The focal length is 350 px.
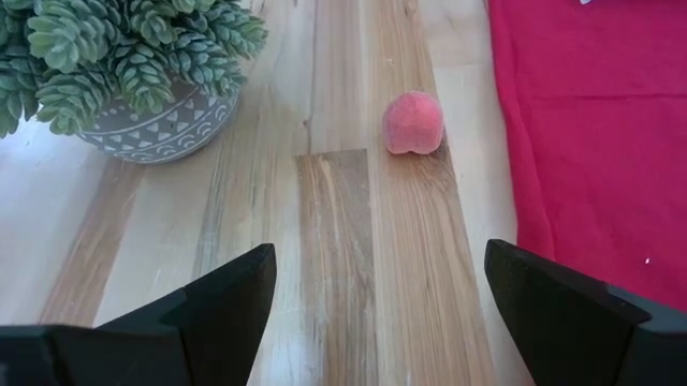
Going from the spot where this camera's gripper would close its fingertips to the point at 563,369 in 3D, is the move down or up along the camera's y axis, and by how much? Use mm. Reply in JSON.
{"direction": "down", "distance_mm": 18}

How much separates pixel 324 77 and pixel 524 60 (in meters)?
0.12

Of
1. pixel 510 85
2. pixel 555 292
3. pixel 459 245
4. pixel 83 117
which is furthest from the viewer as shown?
pixel 510 85

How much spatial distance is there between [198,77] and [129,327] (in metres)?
0.11

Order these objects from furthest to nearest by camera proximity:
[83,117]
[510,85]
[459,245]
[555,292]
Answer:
[510,85] > [459,245] > [83,117] > [555,292]

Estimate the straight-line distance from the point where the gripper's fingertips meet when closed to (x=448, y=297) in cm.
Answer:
5.5

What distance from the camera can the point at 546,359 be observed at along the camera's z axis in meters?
0.08

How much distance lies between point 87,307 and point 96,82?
0.11m

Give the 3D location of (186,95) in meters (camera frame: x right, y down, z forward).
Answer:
(-0.075, -0.047, 0.161)

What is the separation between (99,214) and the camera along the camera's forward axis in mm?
189

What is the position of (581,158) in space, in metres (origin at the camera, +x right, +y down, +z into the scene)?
(0.115, -0.018, 0.169)

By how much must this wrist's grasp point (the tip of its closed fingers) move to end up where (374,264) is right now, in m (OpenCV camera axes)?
(0.002, 0.012, 0.048)

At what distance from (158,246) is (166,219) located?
1.5 cm

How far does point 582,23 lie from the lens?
0.719 ft

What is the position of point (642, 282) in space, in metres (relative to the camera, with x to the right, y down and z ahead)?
(0.118, 0.035, 0.137)

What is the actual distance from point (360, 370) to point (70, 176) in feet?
0.66

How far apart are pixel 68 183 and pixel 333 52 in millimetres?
183

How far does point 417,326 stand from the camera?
142mm

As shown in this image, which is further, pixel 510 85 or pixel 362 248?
pixel 510 85

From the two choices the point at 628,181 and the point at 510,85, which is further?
the point at 510,85

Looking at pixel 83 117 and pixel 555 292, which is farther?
pixel 83 117

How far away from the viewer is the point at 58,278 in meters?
0.17

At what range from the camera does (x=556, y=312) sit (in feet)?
0.25

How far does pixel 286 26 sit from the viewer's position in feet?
0.84

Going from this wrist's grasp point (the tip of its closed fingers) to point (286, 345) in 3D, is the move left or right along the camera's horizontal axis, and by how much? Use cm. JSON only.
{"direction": "left", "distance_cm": 3.5}

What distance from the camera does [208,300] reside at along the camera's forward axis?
2.68 inches

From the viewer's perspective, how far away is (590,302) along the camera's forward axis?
0.07 m
